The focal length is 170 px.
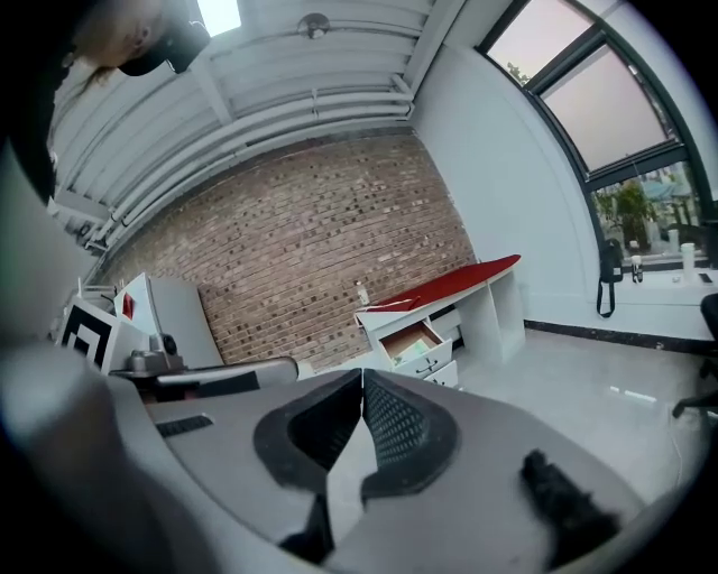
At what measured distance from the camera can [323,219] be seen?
1400 mm

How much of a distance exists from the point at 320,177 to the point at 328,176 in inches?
2.94

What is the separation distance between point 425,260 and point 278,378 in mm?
1606

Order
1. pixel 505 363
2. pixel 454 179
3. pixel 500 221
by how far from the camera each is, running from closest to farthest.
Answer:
pixel 505 363, pixel 500 221, pixel 454 179

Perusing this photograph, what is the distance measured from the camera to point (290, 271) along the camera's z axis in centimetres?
134.8

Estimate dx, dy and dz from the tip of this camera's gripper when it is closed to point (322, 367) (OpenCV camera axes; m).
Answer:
(-0.341, 0.646, 1.263)

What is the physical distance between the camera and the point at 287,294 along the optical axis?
1.341m

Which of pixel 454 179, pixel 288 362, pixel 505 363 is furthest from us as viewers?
pixel 454 179

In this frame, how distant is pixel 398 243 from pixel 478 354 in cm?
123.7

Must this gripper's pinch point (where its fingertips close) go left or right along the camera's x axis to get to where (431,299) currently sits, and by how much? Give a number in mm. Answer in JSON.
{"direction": "right", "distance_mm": 382}

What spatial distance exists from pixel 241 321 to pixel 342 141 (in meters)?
2.013

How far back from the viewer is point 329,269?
1399mm

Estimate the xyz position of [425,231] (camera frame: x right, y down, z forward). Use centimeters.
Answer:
(61.4, -54.0, 154.8)

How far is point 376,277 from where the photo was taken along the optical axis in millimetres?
1460

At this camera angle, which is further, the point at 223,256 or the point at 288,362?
the point at 223,256

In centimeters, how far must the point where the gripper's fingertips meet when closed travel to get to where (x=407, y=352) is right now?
87.7

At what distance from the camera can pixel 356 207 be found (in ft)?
4.750

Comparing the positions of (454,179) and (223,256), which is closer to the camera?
(223,256)

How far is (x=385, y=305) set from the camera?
46.93 inches

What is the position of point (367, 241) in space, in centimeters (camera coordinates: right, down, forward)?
(4.2, -39.9, 145.6)

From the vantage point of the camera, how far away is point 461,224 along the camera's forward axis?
1.619m

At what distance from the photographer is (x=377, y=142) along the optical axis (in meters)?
1.505

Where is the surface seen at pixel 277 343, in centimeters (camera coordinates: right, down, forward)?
(-72.5, 48.5, 131.7)

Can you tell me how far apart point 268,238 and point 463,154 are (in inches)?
76.91

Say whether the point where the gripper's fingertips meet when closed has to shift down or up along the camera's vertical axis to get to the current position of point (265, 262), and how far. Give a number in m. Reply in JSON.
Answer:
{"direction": "up", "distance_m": 0.257}

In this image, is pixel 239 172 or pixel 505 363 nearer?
pixel 505 363

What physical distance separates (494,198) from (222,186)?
8.360 feet
